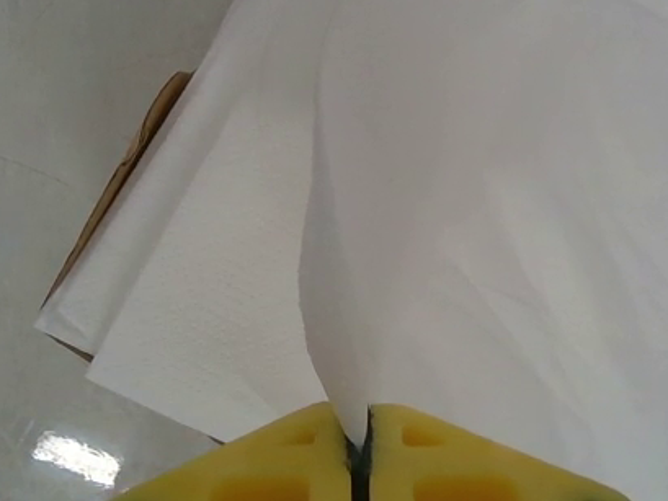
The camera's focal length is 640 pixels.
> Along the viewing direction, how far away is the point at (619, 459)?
Around 15.1 cm.
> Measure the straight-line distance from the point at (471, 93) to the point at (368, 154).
Best guess: 2.4 cm.
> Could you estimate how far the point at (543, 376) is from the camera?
That's 14.5 cm.
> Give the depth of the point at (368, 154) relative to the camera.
Its depth is about 13.1 cm.
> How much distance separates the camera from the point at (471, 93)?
Around 12.8 cm.
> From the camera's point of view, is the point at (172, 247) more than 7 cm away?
Yes
